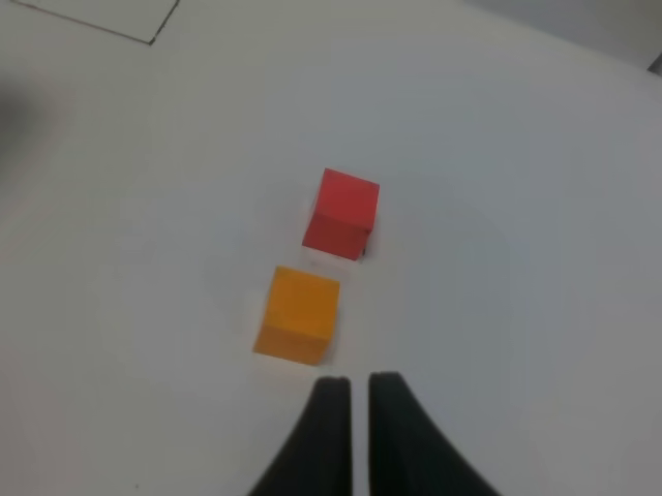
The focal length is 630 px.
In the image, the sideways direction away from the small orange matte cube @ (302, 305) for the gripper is right.
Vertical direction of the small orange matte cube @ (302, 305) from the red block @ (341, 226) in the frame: down
